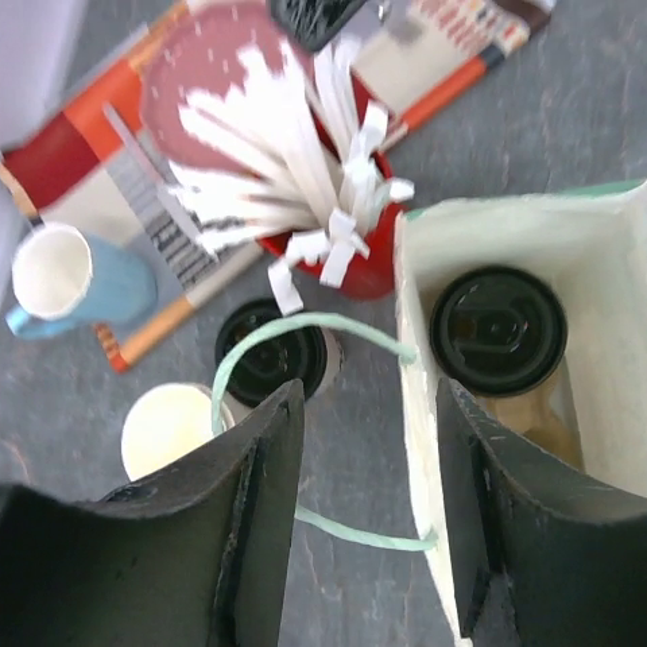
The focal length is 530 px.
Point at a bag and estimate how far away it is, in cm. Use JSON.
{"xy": [570, 236], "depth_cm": 28.2}
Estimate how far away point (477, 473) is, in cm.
9.1
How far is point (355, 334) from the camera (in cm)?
50.9
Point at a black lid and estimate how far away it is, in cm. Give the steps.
Location: (498, 322)
Edge pixels: (499, 267), (499, 395)
Size in pixels = 395 - 267 = 128 px
Physical size ≈ 8.2 cm
Distance = focal length × physical size / size in pixels = 530 × 8.2 / 128 = 34.0 cm
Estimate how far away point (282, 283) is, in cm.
33.7
